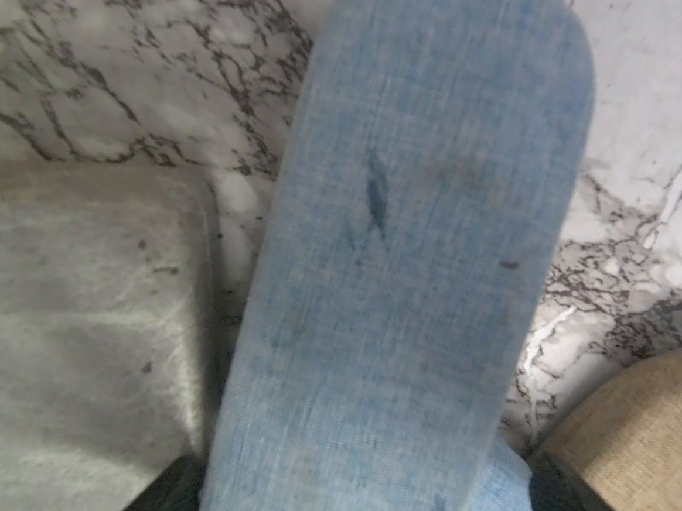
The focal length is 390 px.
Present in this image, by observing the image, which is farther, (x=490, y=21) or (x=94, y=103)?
(x=94, y=103)

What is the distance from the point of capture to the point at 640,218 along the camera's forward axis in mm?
113

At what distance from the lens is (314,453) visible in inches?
3.06

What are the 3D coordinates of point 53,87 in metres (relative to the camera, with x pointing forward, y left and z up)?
(0.090, 0.064, 0.035)

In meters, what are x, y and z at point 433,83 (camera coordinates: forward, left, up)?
(0.068, -0.016, 0.028)

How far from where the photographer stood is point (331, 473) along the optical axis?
7.8 cm

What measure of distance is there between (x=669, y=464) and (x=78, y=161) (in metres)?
0.183

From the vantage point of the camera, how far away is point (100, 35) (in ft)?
0.284

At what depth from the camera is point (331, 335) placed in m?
0.074

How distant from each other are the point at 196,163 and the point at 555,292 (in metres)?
0.110

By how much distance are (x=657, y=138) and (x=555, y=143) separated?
2.37 inches

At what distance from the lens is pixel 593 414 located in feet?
0.433

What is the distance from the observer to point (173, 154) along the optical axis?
0.097 metres

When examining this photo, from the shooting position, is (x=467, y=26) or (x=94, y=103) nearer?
(x=467, y=26)

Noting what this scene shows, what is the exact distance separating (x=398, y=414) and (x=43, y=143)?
0.098m

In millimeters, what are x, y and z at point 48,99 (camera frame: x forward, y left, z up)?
(91, 66, 33)

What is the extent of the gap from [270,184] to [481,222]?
55mm

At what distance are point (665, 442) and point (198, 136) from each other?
6.16 inches

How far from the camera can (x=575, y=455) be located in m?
0.131

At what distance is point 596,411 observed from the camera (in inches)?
5.19
